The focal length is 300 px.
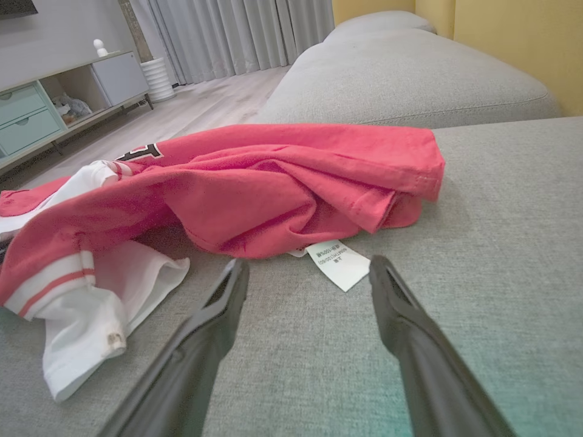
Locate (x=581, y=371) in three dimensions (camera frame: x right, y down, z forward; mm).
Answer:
(111, 58, 101)

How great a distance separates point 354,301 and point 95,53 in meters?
3.425

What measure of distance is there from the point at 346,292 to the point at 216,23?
392.1 cm

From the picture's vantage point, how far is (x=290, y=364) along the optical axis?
0.129m

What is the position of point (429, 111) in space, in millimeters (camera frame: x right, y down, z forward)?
(228, -177, 498)

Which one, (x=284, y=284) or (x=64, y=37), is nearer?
(x=284, y=284)

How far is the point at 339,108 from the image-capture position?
0.548 meters

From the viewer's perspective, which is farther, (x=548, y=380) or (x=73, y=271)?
(x=73, y=271)

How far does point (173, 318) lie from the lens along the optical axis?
0.165 m

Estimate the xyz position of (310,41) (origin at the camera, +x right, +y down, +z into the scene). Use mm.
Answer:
(197, -1845, 3256)

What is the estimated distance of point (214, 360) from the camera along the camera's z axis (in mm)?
75

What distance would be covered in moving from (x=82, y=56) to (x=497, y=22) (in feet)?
9.893

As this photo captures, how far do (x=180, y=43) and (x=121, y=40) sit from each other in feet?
2.352

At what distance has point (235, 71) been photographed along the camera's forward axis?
11.767ft

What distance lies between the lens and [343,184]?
0.596 ft

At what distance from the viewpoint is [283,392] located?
0.120m

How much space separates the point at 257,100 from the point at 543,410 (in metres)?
2.420

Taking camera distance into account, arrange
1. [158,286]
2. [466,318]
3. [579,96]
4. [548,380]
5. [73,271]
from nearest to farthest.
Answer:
[548,380] < [466,318] < [73,271] < [158,286] < [579,96]

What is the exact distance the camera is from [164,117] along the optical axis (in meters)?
2.520

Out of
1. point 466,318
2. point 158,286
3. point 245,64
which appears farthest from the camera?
point 245,64

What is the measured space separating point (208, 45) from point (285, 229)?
3925 mm

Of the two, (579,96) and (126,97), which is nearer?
(579,96)

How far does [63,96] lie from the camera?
90.36 inches
